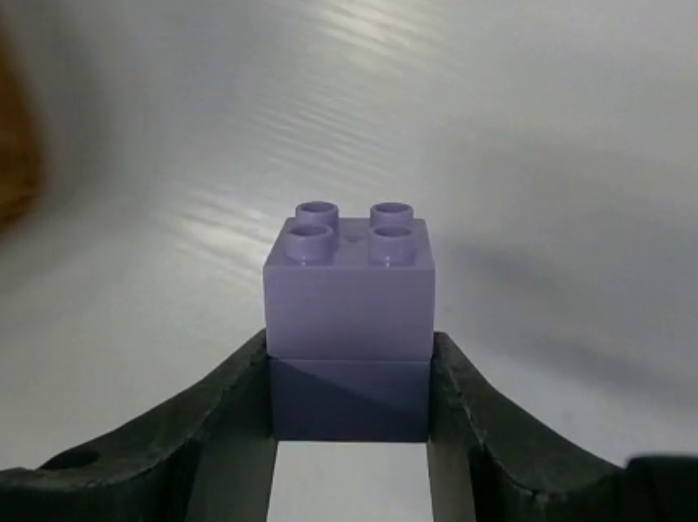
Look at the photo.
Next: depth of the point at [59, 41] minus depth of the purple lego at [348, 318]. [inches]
The point at [59, 41] sits 4.0 inches further back.
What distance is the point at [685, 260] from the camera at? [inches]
Close to 7.9 inches.
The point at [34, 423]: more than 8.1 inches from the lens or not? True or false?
true
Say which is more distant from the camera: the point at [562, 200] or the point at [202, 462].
Probably the point at [562, 200].
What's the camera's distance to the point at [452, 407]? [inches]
3.8 inches, roughly.
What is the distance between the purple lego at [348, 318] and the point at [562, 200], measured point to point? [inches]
Looks like 4.4 inches.
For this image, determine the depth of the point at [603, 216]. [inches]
Estimated at 8.0 inches.
